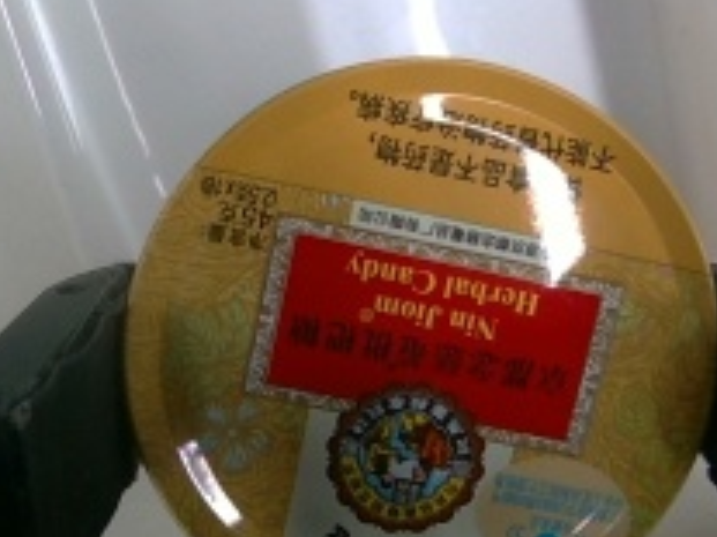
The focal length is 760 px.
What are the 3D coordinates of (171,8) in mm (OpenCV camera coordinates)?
(-43, -60, 172)

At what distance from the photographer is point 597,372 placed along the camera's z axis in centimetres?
7.6

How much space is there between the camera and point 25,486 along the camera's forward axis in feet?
0.204

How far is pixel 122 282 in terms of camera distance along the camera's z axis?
86mm

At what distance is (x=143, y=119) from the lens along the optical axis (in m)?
0.177

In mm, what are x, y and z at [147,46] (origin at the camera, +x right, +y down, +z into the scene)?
(-49, -51, 173)

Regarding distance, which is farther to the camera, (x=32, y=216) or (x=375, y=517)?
(x=32, y=216)

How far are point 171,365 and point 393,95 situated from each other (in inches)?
1.34

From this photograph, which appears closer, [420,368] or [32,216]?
[420,368]

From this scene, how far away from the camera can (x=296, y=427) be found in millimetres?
75

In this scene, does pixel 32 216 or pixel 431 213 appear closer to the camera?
pixel 431 213

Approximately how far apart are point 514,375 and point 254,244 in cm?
2.9

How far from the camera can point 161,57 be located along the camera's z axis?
0.572ft

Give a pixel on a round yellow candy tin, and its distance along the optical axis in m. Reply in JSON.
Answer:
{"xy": [417, 365], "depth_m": 0.075}

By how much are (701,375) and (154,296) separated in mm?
56

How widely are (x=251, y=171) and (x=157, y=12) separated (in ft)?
0.389

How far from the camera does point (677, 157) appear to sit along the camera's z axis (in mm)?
190

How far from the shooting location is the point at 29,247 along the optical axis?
7.07 inches
